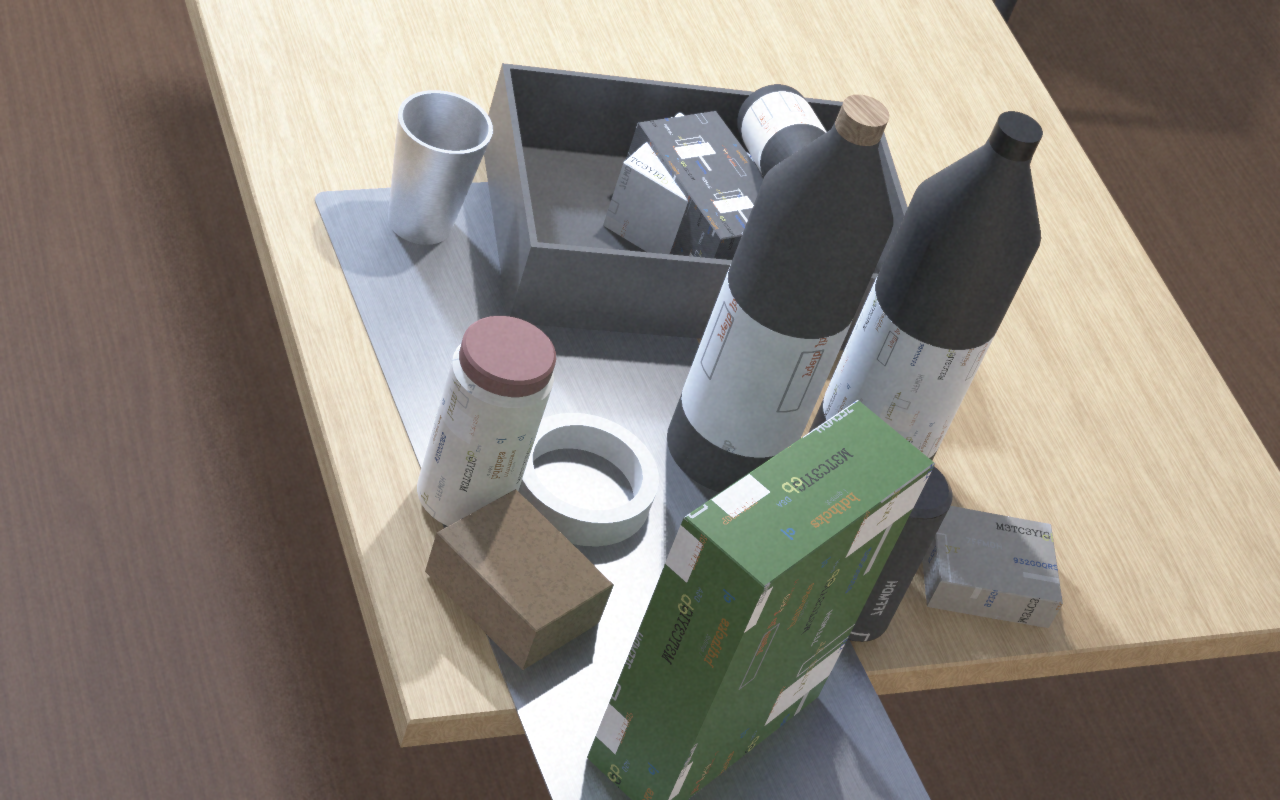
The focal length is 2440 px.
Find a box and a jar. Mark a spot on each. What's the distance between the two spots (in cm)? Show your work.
Box: pixel (993, 568), depth: about 166.1 cm
Jar: pixel (486, 417), depth: about 151.7 cm
Offset in the image plane: about 35.1 cm
Depth offset = 166.1 - 151.7 = 14.4 cm
Distance = sqrt(offset in the image plane^2 + depth offset^2) = sqrt(35.1^2 + 14.4^2) = 37.9 cm
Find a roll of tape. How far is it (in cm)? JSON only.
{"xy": [609, 448], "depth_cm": 167.0}
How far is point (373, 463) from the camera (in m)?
1.62
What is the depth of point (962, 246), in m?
1.55
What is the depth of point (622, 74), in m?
1.98
